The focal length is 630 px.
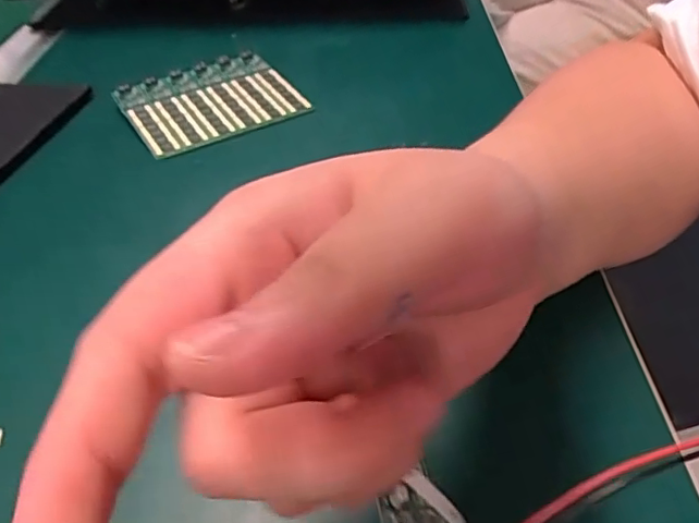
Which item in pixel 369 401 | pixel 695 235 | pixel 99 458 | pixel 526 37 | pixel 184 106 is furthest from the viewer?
pixel 526 37

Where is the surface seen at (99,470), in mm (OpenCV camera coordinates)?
(-38, 32, 96)

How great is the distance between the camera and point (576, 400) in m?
0.216

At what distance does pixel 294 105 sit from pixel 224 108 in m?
0.044

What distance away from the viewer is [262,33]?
49.6 centimetres

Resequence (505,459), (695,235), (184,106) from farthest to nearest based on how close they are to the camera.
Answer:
(184,106) → (695,235) → (505,459)

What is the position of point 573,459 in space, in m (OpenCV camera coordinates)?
(0.074, 0.066, 0.212)

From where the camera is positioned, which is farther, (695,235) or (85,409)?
(695,235)

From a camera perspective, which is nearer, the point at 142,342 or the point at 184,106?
the point at 142,342

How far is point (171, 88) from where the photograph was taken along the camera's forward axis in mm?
407

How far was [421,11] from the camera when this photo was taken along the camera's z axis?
49.8 cm

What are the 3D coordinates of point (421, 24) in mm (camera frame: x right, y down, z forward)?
(57, -187, 497)

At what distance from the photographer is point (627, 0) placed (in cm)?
85.9

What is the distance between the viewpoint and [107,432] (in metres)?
0.099

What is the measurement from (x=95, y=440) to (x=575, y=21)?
98.5cm

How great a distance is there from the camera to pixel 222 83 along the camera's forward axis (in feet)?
1.339

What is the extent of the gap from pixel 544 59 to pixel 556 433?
2.764ft

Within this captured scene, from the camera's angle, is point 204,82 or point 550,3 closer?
point 204,82

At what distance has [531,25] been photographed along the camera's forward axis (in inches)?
37.13

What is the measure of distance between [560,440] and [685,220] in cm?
12.7

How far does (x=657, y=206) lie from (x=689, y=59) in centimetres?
6.3

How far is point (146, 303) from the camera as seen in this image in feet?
0.368

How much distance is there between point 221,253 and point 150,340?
0.021 meters
